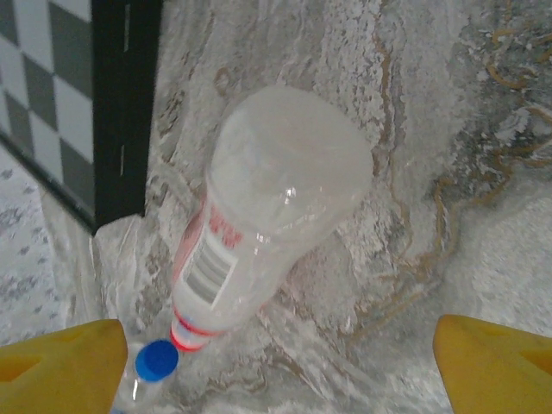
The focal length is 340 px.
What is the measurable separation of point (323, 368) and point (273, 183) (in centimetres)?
15.1

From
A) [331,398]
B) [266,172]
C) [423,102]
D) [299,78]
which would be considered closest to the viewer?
[266,172]

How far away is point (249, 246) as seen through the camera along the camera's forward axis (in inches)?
4.59

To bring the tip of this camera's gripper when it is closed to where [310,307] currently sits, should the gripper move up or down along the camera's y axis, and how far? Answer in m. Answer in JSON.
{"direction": "down", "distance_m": 0.022}

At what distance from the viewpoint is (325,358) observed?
0.650 ft

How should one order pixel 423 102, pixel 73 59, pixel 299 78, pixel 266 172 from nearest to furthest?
pixel 266 172 → pixel 423 102 → pixel 299 78 → pixel 73 59

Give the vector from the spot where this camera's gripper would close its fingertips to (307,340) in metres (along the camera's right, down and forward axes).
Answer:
(0.017, 0.045, 0.109)

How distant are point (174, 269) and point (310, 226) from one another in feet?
0.288

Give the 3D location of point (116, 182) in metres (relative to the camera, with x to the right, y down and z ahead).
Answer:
(-0.108, -0.017, 0.224)

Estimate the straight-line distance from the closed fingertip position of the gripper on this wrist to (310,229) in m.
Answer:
0.034

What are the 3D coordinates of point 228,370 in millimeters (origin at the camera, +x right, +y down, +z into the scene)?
(-39, 130, 267)

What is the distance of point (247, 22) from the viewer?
6.19 inches

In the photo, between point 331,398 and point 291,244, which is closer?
point 291,244

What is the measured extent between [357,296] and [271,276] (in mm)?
57

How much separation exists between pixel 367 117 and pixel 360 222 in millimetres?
48

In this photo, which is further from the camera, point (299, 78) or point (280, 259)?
point (299, 78)

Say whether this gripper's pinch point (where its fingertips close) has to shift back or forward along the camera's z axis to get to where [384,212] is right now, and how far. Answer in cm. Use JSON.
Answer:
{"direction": "forward", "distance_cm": 5.4}

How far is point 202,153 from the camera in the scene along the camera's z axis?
0.670 ft

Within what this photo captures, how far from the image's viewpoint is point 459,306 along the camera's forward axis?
0.463 ft

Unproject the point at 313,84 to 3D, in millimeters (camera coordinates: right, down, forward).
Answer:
(16, -54, 148)

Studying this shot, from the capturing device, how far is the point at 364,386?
18.7 cm

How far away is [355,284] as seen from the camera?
0.169 meters

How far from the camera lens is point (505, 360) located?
66 millimetres

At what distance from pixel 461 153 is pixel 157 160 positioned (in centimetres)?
18.8

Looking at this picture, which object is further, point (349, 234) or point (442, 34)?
point (349, 234)

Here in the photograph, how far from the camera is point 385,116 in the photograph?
0.134m

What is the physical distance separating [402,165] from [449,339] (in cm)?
7.2
